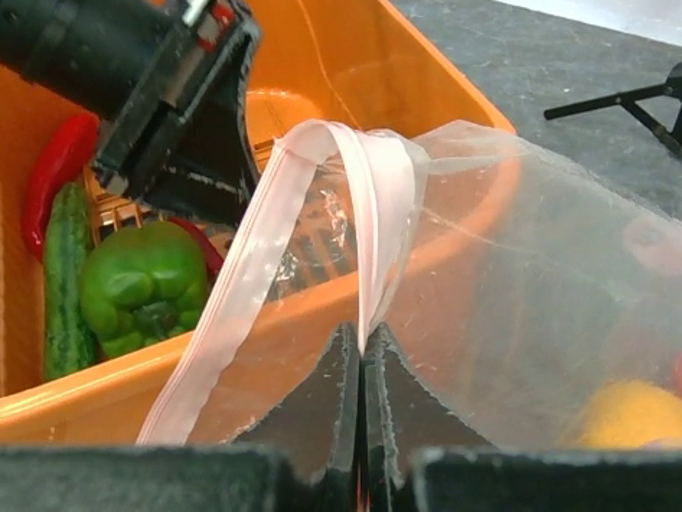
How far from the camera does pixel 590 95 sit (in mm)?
547

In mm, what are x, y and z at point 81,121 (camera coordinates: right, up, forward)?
(-206, 106, 506)

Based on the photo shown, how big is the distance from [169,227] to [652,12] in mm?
530

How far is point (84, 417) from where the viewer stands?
0.201m

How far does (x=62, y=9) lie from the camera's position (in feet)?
0.801

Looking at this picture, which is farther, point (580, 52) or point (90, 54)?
point (580, 52)

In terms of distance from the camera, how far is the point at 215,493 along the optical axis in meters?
0.032

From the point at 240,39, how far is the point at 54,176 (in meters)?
0.272

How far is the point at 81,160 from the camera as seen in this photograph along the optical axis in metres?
0.500

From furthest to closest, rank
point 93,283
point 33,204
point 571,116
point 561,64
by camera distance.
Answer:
1. point 561,64
2. point 571,116
3. point 33,204
4. point 93,283

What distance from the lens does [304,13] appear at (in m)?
0.483

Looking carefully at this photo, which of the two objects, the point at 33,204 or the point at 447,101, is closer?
the point at 447,101

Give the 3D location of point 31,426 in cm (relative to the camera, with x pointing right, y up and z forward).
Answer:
(-9.4, -5.2, 19.3)

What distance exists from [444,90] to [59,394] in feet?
0.705

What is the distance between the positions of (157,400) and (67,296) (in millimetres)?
211

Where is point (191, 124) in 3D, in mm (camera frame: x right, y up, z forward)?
(-65, 57, 276)

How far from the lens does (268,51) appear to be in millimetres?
531

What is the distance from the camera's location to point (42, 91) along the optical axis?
49.6 cm

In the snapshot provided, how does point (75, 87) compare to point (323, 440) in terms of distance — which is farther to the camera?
point (75, 87)

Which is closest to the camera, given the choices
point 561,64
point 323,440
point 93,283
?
point 323,440

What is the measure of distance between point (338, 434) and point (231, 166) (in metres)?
0.237

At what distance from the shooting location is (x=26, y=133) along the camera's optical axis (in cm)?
48.6

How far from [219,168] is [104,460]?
278mm
